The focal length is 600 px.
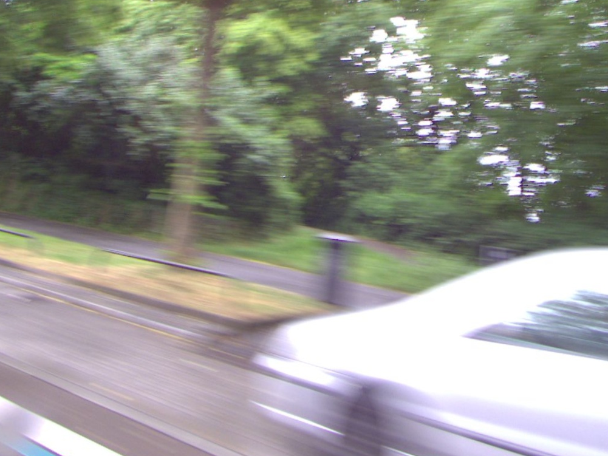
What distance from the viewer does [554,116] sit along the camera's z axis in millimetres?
14222

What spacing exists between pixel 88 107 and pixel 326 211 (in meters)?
11.9

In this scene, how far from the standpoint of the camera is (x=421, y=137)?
89.0 ft

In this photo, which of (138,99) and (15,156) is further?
(15,156)

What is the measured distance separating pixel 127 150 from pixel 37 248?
7.36 m

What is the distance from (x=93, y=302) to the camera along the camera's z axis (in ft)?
27.1

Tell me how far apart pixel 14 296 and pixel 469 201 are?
14.8 m

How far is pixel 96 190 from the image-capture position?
798 inches

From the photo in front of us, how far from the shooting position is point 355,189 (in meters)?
24.1

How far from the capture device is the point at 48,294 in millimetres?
8613

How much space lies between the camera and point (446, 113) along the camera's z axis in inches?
1005

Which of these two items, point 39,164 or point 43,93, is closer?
point 43,93

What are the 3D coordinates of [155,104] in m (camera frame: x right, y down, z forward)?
(-4.55, -3.67, 19.11)

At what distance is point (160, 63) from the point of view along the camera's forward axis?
21.6 meters

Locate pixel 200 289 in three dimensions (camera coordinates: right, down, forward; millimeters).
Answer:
(-1504, 871, 9030)

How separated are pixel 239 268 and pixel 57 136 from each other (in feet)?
42.0

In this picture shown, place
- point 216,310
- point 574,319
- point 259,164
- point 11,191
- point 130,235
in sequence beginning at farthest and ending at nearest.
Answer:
point 11,191
point 130,235
point 259,164
point 216,310
point 574,319

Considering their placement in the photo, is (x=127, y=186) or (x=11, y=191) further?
(x=11, y=191)

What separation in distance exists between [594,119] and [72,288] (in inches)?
560

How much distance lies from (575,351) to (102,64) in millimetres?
17425

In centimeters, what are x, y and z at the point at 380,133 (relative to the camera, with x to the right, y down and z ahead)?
(338, -396, 2591)

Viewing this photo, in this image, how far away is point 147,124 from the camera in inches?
723

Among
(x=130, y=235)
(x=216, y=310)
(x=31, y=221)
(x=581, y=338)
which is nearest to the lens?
(x=581, y=338)
